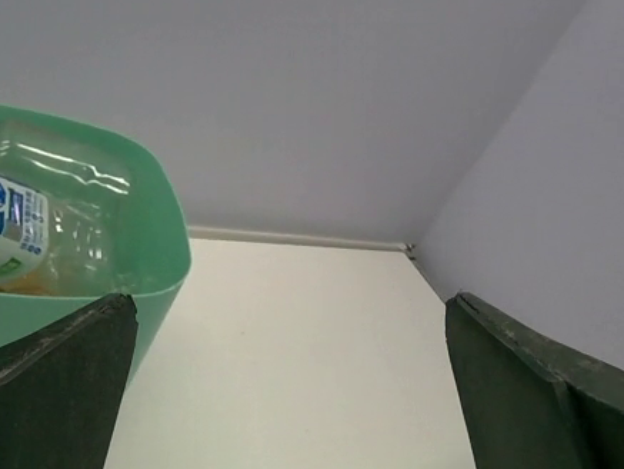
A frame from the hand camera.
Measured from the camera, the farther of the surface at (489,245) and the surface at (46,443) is the surface at (489,245).
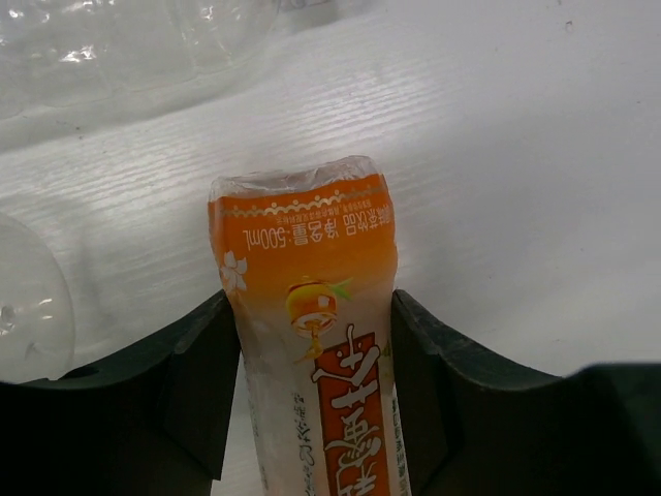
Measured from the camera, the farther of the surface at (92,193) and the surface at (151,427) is the surface at (92,193).
